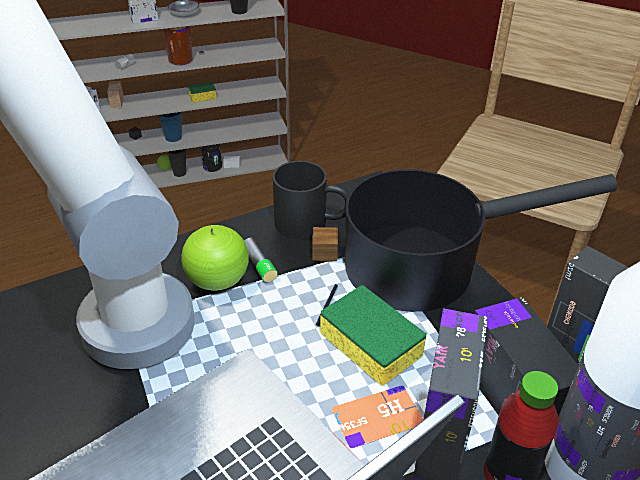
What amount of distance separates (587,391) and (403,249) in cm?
37.9

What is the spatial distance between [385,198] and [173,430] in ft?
1.36

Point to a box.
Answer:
(447, 382)

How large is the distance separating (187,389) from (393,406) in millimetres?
221

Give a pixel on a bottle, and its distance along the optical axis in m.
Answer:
(524, 430), 0.611 m

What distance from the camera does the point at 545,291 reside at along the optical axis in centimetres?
223.7

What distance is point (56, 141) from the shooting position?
1.977ft

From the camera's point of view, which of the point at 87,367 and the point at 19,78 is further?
the point at 87,367

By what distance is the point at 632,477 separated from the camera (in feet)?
2.07

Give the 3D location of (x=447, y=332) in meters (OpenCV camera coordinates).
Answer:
(0.107, 0.078, 0.588)

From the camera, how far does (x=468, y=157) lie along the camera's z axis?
1990 millimetres

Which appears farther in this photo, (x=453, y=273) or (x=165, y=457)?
(x=453, y=273)

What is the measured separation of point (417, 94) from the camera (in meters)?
3.20

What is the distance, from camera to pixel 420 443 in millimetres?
516

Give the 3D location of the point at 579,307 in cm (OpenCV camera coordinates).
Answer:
(25.5, 6.6, 68.9)

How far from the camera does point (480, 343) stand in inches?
22.79

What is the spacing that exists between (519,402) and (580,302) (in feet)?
0.45

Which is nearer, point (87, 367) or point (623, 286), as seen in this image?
point (623, 286)

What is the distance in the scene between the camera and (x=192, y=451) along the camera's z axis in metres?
0.69
